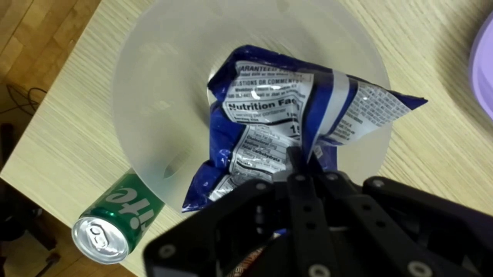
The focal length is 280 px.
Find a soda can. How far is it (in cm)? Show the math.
Position in the image: (112, 225)
Endpoints: (96, 199), (137, 243)
Size in pixels = √((137 − 96)² + (243 − 199)²) = 60 px
Actual size ≈ 5.4 cm
Depth = focal length × actual size / size in pixels = 280 × 5.4 / 60 = 25.2 cm
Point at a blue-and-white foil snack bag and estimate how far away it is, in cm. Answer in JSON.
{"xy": [307, 116], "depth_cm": 14.7}
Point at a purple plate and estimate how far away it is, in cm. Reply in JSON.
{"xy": [482, 52], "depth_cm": 23.1}
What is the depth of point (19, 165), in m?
0.369
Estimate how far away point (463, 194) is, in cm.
29.1
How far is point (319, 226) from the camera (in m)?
0.087
